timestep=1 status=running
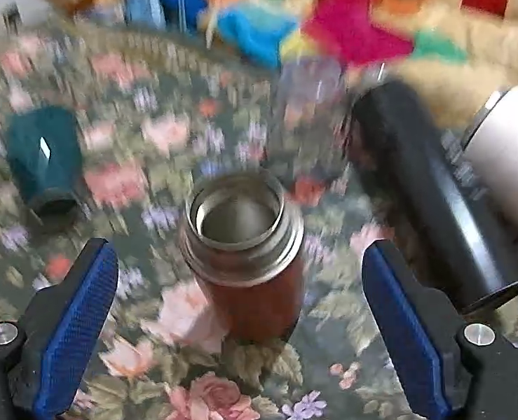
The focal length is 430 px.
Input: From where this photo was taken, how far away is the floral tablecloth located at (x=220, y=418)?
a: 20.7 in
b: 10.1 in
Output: b
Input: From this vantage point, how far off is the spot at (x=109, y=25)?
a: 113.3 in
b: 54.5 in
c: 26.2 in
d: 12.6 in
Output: c
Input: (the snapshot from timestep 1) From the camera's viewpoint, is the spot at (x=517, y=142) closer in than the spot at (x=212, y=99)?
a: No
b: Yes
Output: b
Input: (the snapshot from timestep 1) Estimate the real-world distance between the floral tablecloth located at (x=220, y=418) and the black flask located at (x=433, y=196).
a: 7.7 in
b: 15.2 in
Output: a
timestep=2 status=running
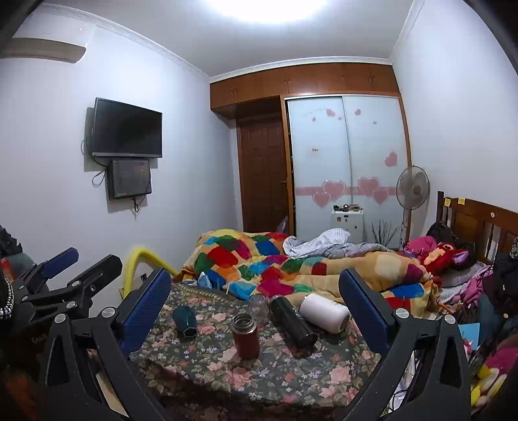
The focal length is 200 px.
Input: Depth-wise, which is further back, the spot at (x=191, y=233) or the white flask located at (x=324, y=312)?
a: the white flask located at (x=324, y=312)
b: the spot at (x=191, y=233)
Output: b
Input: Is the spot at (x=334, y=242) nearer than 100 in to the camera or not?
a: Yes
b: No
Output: a
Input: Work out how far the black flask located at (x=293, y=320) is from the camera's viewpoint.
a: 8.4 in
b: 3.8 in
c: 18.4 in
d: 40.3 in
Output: c
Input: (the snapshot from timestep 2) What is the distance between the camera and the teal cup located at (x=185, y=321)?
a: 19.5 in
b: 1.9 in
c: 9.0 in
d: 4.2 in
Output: a
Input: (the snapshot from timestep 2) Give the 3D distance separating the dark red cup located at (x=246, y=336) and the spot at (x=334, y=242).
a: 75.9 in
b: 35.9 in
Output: b
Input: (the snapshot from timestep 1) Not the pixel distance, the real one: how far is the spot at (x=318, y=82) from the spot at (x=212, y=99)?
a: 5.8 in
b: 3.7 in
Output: a
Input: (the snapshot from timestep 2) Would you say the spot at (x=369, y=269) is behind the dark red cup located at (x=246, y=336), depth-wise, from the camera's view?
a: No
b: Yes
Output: b
